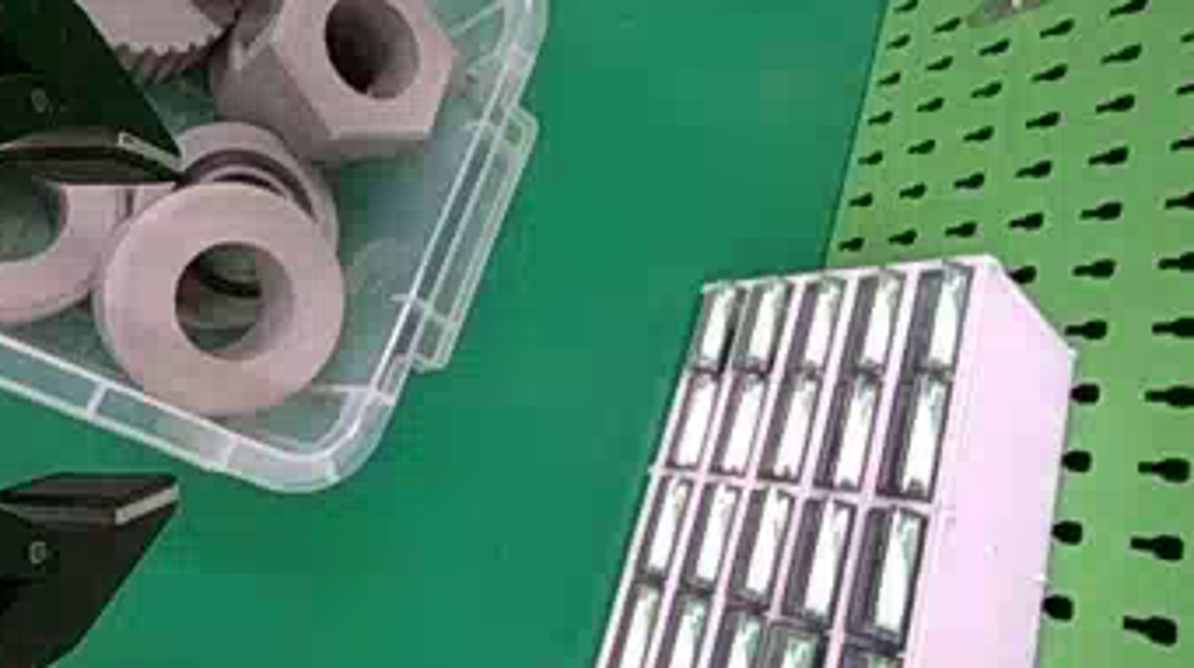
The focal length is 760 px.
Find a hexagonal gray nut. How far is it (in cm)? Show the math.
Position in the image: (355, 36)
Opposite edges: (248, 8), (438, 107)
Size in the image = √((438 - 248)² + (107 - 8)²) = 214 px
Physical size ≈ 10.2 cm
Depth = focal length · physical size / size in the image = 760 · 10.2 / 214 = 36.2 cm
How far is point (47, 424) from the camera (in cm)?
36.5
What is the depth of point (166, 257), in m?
0.30
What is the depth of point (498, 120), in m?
0.36
